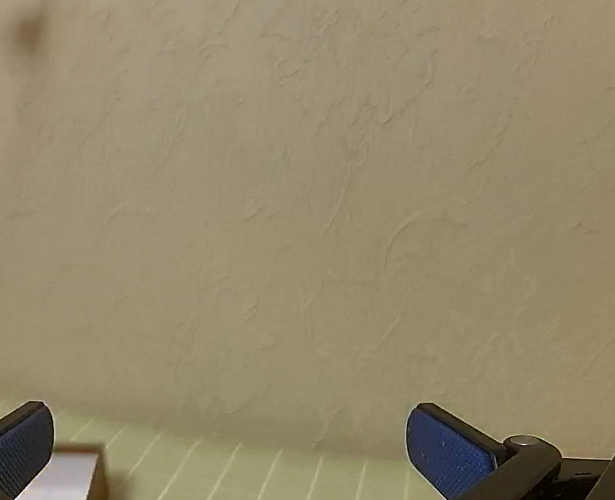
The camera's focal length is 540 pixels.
(1) How far apart are the spot at pixel column 230, row 279 and the spot at pixel column 147, row 79 in real space, point to point? Answer in a sentence.
Solution: Between the spot at pixel column 230, row 279 and the spot at pixel column 147, row 79, the distance is 18.8 cm.
(2) distance from camera to the spot at pixel column 230, row 279? Answer in a sentence.
Solution: The distance from the camera to the spot at pixel column 230, row 279 is 45.7 cm.
(3) Compute the depth of the spot at pixel column 147, row 79 in camera coordinates. Answer in a sentence.
Solution: The distance from the camera to the spot at pixel column 147, row 79 is 43.6 cm.
(4) Are the camera and the spot at pixel column 157, row 355 less than 68 cm apart?
Solution: yes
(5) Let me know the depth of the spot at pixel column 339, row 295. Answer in a sentence.
Solution: The spot at pixel column 339, row 295 sits 44.0 cm from the camera.
(6) Camera-to-spot at pixel column 216, row 388 range? Answer in a sentence.
Solution: From where the picture was taken, the spot at pixel column 216, row 388 is about 47.9 cm away.
